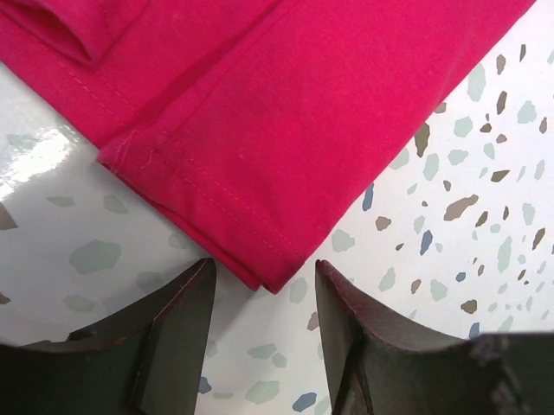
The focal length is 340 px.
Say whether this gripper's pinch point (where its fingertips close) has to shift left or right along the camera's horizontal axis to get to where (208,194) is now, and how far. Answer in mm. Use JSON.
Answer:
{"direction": "left", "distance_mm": 21}

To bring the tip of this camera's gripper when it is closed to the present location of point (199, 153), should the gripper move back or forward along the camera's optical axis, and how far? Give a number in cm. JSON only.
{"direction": "back", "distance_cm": 2.0}

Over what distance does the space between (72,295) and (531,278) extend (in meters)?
0.32

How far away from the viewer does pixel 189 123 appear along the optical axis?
0.407ft

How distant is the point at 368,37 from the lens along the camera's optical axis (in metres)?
0.15

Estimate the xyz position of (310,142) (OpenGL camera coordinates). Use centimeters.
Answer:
(1.2, 3.0, -15.0)

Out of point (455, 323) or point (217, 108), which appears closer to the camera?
point (217, 108)

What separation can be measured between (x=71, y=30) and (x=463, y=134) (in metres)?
0.20

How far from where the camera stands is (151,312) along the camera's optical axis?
0.09m

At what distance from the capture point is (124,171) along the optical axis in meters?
0.12

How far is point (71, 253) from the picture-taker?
0.416 ft

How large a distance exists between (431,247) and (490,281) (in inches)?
3.03

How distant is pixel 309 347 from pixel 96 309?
0.364 feet

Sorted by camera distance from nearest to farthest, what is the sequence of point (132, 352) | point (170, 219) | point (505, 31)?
point (132, 352), point (170, 219), point (505, 31)

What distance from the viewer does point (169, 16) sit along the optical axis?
0.12m

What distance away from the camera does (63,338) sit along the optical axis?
0.435 feet

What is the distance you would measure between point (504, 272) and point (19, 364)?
29.4 cm

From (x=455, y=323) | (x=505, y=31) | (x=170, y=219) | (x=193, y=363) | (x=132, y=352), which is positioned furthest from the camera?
(x=455, y=323)

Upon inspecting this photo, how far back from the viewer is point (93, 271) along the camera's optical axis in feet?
0.43

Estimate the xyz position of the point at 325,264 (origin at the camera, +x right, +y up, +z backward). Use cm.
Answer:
(1.7, -2.1, -13.5)

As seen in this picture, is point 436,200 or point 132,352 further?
point 436,200

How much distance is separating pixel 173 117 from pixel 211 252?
55 millimetres

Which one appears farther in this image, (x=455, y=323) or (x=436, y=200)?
(x=455, y=323)

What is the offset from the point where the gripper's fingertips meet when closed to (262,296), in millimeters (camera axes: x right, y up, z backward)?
(-2, -18, -19)

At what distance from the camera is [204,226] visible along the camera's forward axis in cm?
13.6

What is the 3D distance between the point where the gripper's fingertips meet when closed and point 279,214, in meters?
0.02

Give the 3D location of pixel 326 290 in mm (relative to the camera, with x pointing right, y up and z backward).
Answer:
(14, -26, -109)
